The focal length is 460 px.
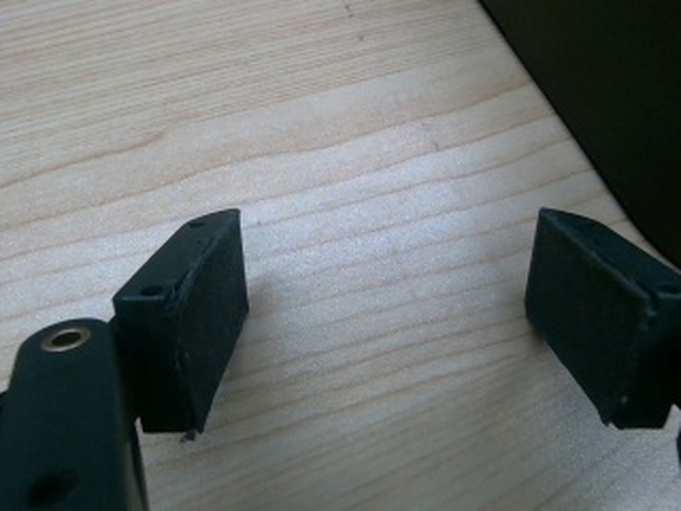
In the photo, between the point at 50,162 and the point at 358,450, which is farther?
the point at 50,162

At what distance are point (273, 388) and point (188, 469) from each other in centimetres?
2.2

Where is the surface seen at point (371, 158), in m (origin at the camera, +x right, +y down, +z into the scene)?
(0.008, -0.026, 0.122)

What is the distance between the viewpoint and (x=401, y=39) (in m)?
0.14

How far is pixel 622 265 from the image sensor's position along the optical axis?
0.226 feet

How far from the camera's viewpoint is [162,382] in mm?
64

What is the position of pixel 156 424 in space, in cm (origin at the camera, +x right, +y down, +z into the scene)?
(-2.6, 2.4, 6.6)

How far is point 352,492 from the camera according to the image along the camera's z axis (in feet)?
0.29

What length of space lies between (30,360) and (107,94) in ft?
0.33

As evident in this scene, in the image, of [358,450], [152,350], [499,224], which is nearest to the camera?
[152,350]

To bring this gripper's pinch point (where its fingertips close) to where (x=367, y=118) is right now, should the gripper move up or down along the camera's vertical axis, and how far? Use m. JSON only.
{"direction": "up", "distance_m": 0.034}

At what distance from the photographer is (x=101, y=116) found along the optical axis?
0.13 metres

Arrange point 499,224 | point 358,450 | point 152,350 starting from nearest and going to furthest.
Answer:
1. point 152,350
2. point 358,450
3. point 499,224

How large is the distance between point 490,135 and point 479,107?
0.01m

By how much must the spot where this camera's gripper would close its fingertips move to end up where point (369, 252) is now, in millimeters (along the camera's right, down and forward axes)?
(-2, 4, 3)

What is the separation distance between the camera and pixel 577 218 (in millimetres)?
86

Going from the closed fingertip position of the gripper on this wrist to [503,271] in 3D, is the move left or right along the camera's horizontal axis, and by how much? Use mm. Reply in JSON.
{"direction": "right", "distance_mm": 30}

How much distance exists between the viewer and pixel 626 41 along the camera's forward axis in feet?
0.32

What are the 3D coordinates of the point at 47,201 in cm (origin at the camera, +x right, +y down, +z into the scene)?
(-7.4, -1.4, 11.9)

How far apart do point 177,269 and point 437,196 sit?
0.231ft

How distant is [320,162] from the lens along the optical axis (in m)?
0.12

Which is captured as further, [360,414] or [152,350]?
[360,414]

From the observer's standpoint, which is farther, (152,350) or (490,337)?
(490,337)

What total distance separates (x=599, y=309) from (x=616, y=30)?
0.07 m

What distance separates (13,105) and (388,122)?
0.11 m

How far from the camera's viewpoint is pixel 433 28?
14.3 cm

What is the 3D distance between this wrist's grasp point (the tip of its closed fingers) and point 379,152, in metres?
0.03
